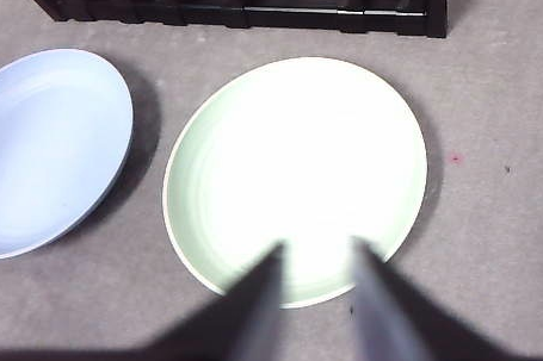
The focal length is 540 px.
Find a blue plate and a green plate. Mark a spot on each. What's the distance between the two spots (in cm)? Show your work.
Blue plate: pixel (32, 156), depth ≈ 48.1 cm
Green plate: pixel (292, 161), depth ≈ 42.6 cm
Offset across the image ≈ 23.4 cm
Depth offset = 48.1 − 42.6 = 5.5 cm
Distance = √(offset across the image² + depth offset²) = √(23.4² + 5.5²) = 24.0 cm
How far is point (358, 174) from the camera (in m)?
0.409
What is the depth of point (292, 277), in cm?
38.4
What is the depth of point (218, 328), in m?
0.085
